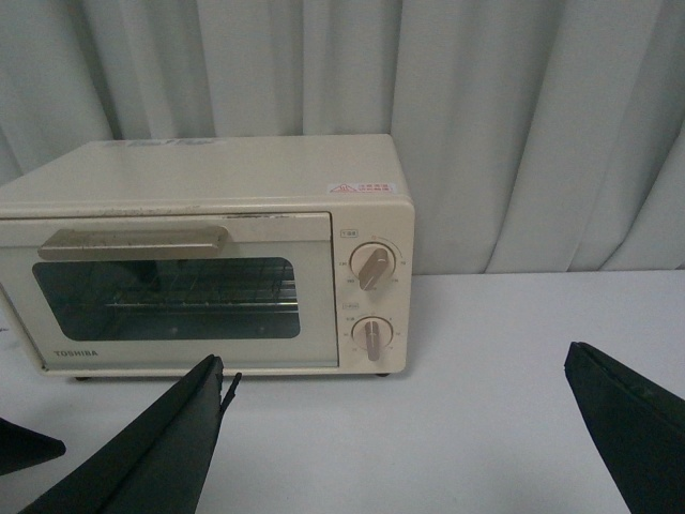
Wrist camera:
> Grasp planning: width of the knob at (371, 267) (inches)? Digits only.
1.4
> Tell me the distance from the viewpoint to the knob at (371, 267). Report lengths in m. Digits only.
0.336
